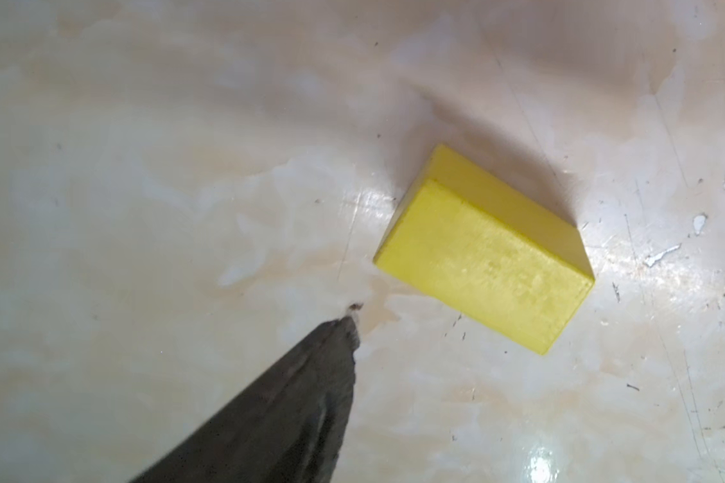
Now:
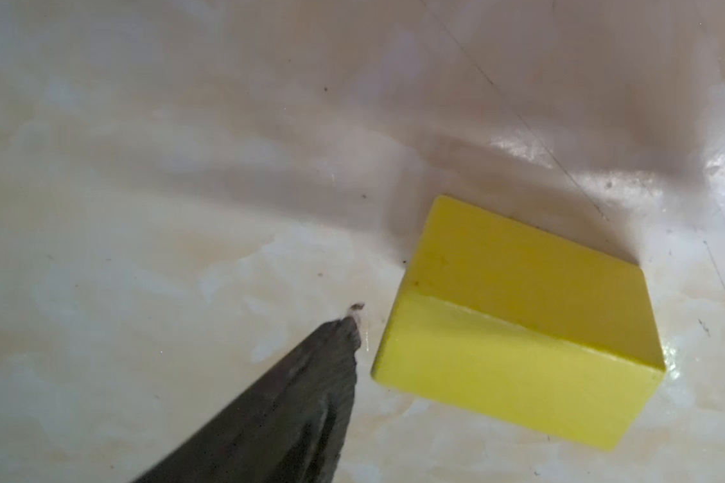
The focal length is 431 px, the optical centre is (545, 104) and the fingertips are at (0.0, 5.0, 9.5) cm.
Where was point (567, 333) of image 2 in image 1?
[532, 242]
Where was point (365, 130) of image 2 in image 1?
[397, 81]
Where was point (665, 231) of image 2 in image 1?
[599, 201]
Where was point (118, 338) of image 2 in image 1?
[87, 244]
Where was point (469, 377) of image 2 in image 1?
[452, 269]
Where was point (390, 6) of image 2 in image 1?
out of view
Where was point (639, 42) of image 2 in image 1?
[602, 56]
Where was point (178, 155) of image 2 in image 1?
[232, 73]
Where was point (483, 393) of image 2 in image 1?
[459, 285]
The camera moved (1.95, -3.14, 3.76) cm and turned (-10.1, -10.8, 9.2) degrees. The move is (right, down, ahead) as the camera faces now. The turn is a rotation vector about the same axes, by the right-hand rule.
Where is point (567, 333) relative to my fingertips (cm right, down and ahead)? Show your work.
Same point in image 1: (532, 242)
Lens distortion: small
Corrected for the turn = (532, 242) rotated by (10.1, 10.8, -9.2) degrees = (628, 157)
Parallax in y = 157 - 333 = -176 px
Pixels from centre = 157 - 104 = 53 px
Depth = (focal length * move down - pixels from centre * move ahead) / parallax = (431 * (-3.14) - 53 * 3.76) / (-176) = (-1353.34 - 199.28) / (-176) = -1552.62 / (-176) = 8.8 cm
Right of the camera: about 0.4 cm
Down from the camera: about 4.4 cm
Offset = (right, down, depth) - fingertips = (0.4, 4.4, 8.8) - (0.0, 5.0, 9.5) = (0.4, -0.6, -0.7) cm
Would closing now pinch that exact spot? yes
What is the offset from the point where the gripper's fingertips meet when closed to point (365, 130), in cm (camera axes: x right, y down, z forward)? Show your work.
Same point in image 1: (397, 81)
Lens distortion: small
Corrected for the turn = (397, 81) rotated by (10.1, 10.8, -9.2) degrees = (473, 24)
Parallax in x = 473 - 365 = 108 px
Pixels from centre = 473 - 545 = -72 px
Depth = (focal length * move right - pixels from centre * move ahead) / parallax = (431 * 1.95 - (-72) * 3.76) / 108 = (840.45 - (-270.72)) / 108 = 1111.17 / 108 = 10.3 cm
Right of the camera = (x - centre x) * depth / focal length = (365 - 545) * 10.3 / 431 = -4.3 cm
Down from the camera = (y - centre y) * depth / focal length = (130 - 104) * 10.3 / 431 = 0.6 cm
Offset = (right, down, depth) - fingertips = (-4.3, 0.6, 10.3) - (0.0, 5.0, 9.5) = (-4.3, -4.4, 0.8) cm
Would closing now pinch that exact spot? no
